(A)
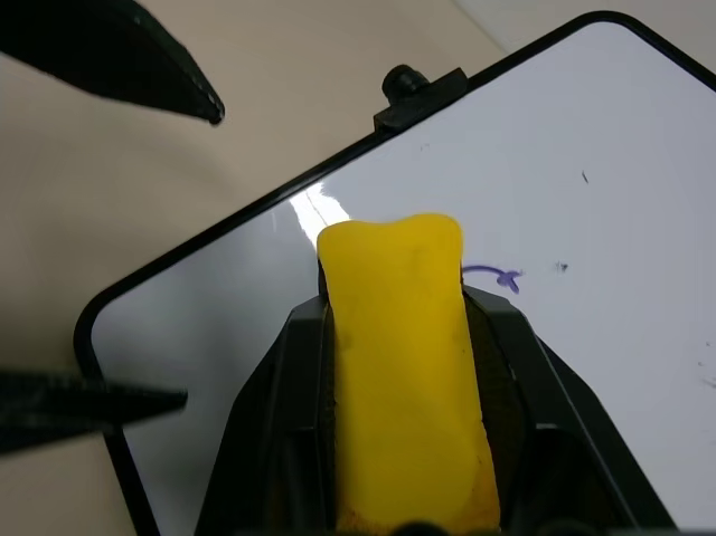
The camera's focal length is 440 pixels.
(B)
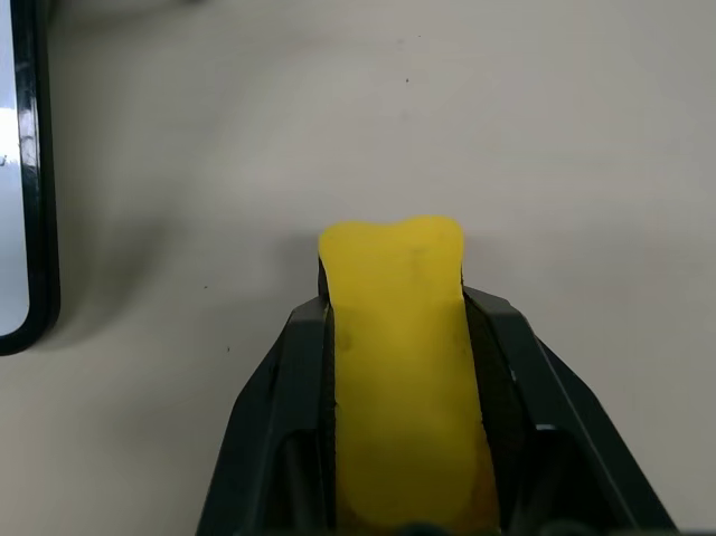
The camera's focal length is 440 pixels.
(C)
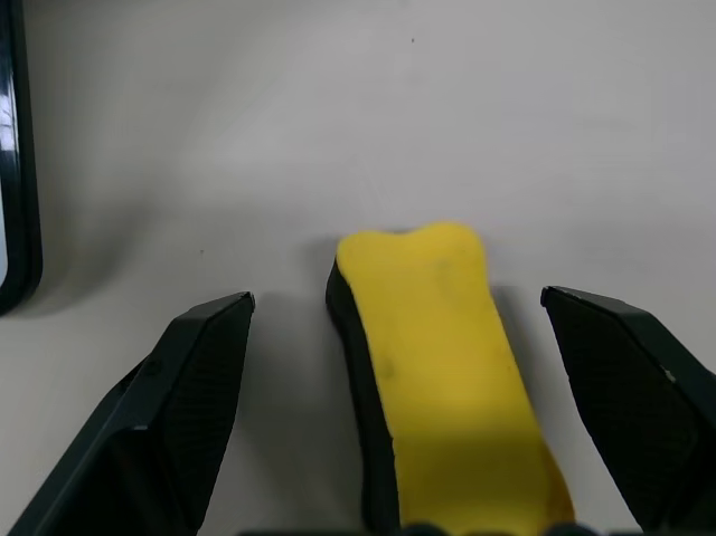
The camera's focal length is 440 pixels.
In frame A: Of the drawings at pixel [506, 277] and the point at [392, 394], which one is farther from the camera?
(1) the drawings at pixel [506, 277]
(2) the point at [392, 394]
1
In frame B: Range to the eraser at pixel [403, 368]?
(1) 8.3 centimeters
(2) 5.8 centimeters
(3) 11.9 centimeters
1
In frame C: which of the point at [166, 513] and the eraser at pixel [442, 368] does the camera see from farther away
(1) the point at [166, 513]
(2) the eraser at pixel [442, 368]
2
